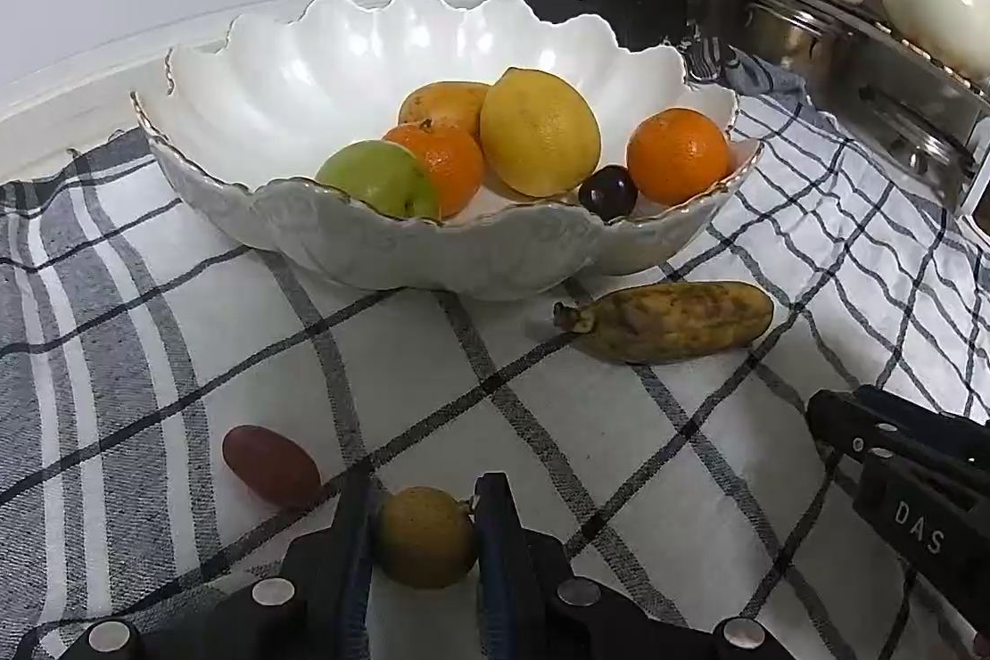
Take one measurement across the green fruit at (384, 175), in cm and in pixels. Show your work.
Real size ≈ 4.1 cm
Opposite edges: (335, 152), (439, 202)
Apparent size = √((439 - 335)² + (202 - 152)²) = 115 px
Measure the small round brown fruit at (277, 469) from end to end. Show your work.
Real size ≈ 3.3 cm
Opposite edges: (225, 435), (318, 497)
Apparent size = √((318 - 225)² + (497 - 435)²) = 112 px
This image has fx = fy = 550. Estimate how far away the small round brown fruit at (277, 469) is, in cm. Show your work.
Distance = focal length × real size / apparent size = 550 × 3.3 / 112 = 16.2 cm
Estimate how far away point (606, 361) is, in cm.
19.7
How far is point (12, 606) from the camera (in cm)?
12.1
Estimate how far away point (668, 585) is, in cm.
14.0
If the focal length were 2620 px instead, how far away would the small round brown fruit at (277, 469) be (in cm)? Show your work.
Distance = focal length × real size / apparent size = 2620 × 3.3 / 112 = 77.2 cm
